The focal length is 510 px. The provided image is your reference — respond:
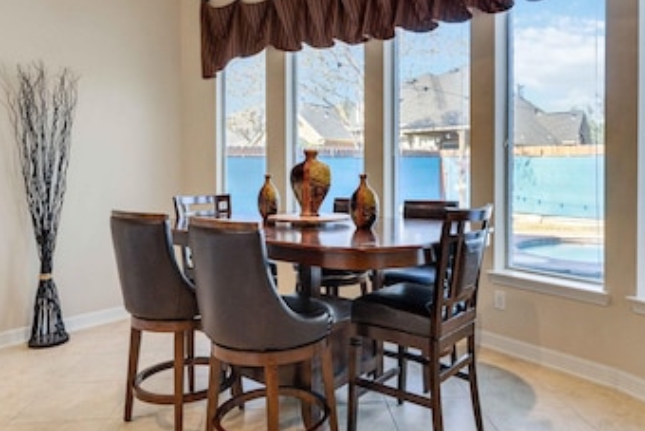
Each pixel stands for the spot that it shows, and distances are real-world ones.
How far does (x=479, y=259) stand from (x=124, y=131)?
3063mm

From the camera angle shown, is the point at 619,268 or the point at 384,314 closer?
the point at 384,314

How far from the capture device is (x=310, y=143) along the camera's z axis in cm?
412

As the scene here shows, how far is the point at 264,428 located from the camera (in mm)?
2303

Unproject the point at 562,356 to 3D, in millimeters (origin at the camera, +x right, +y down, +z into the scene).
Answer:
(1329, 763, 2774)

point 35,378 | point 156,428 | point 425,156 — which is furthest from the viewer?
point 425,156

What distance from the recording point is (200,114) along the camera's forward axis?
172 inches

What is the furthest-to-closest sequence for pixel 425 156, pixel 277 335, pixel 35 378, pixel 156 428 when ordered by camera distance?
pixel 425 156
pixel 35 378
pixel 156 428
pixel 277 335

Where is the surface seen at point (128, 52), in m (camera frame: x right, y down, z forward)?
(-1.51, -1.29, 4.01)

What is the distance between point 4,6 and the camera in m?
3.35

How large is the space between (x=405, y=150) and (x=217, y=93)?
1.73 meters

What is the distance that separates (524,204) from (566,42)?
971mm

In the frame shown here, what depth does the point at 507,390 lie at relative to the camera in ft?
8.48

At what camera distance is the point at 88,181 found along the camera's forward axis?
384cm

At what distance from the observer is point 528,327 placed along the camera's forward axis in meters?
2.94

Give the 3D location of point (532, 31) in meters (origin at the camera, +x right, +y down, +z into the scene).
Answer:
(1.28, -1.12, 2.93)

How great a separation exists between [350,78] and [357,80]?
0.24ft

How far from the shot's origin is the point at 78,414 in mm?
2487

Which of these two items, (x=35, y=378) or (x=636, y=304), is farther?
(x=35, y=378)

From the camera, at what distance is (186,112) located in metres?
4.41

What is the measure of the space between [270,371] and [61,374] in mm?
1724

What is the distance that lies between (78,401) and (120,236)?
99 cm
